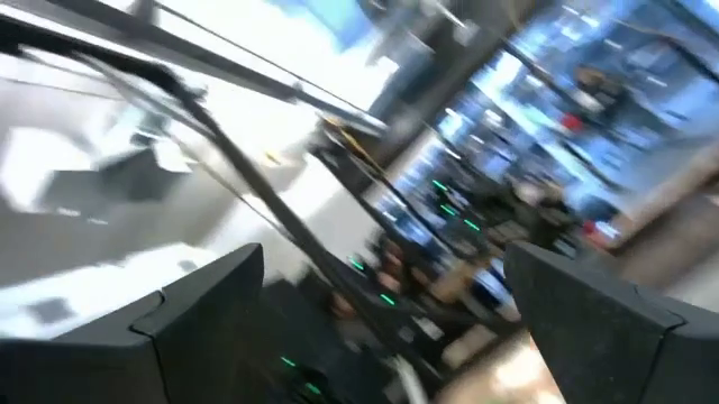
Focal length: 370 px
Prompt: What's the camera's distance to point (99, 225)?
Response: roughly 264 centimetres

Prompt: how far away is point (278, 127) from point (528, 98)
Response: roughly 248 centimetres

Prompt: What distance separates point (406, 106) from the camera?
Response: roughly 369 centimetres

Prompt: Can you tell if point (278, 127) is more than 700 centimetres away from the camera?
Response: no

